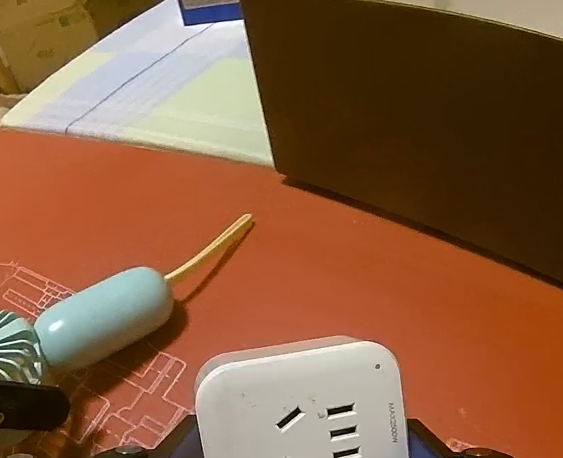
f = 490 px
The image puts point 33,392 at a depth of 0.160 m.
The image puts point 287,151 at a depth of 0.284 m.
The image puts point 477,424 at a depth of 0.174 m.
The image puts point 208,266 at a depth of 0.260 m.
The image puts point 538,436 at a depth of 0.164 m.
The image puts point 559,327 at a depth of 0.199 m.
The distance from point 33,392 to point 287,151 is 0.186 m.
Straight-line distance, point 208,266 to point 477,424: 0.155 m.
